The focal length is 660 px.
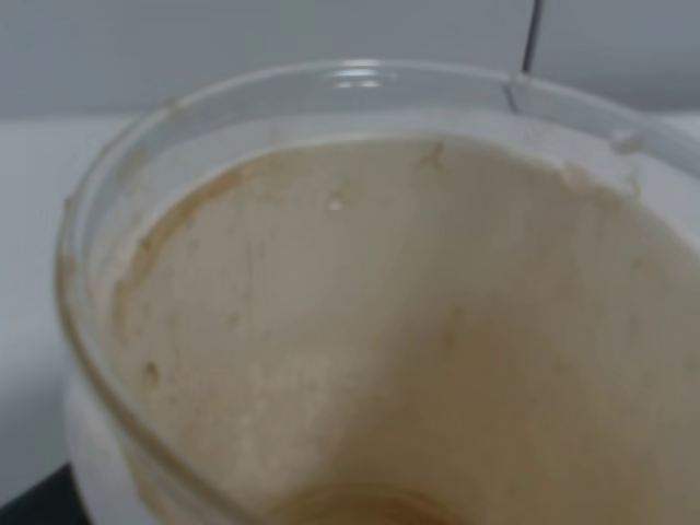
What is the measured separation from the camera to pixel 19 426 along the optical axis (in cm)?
18.6

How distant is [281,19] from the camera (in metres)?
0.326

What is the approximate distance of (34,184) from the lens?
0.285m

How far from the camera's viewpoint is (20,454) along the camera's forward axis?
0.178 meters

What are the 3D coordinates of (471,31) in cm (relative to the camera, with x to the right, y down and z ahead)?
(6.1, -11.4, 33.6)

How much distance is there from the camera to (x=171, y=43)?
1.080 ft

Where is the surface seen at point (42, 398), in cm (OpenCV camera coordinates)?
(-8.8, 4.0, 19.3)

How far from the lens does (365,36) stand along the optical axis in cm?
33.3

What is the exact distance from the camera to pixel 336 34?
0.331 meters

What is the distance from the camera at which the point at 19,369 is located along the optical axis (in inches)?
7.97

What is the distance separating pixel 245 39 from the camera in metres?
0.330
